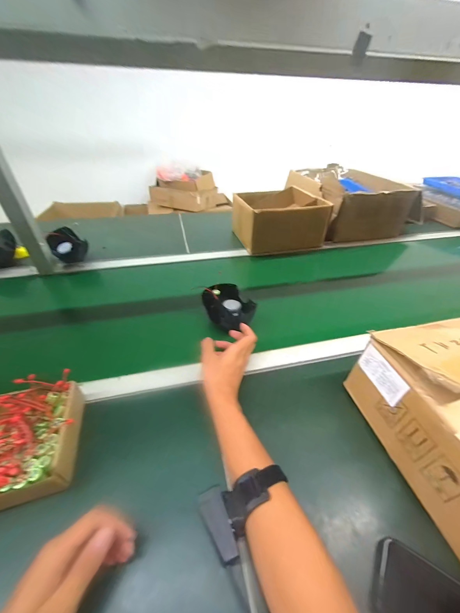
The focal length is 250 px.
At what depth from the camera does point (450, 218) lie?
40.55 inches

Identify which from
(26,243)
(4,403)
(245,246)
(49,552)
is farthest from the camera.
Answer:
(245,246)

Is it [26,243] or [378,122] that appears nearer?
[26,243]

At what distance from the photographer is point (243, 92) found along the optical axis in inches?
75.64

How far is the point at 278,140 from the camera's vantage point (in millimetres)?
2147

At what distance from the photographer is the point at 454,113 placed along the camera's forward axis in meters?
1.587

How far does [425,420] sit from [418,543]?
0.162 metres

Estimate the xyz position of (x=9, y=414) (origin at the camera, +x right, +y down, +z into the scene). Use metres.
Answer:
(-0.300, 0.147, 0.339)

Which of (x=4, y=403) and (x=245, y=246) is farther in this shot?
(x=245, y=246)

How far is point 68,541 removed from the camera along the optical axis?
0.240m

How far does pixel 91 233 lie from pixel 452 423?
1332 mm

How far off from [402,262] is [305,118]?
162.9 centimetres

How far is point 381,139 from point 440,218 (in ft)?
4.081

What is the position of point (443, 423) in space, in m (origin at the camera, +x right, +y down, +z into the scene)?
(0.248, 0.136, 0.290)

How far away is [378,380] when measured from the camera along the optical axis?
37.5 centimetres

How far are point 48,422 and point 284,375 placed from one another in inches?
14.86

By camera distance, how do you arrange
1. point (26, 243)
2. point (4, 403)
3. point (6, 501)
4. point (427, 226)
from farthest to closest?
point (427, 226), point (26, 243), point (4, 403), point (6, 501)

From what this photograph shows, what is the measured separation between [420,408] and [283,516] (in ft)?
0.695

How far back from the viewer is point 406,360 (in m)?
0.329

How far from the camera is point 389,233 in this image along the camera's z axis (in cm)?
96.4

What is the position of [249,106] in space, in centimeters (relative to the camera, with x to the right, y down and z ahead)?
(15.3, -159.2, 198.7)

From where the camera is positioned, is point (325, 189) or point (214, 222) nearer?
point (325, 189)

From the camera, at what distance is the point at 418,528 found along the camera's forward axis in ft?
1.075
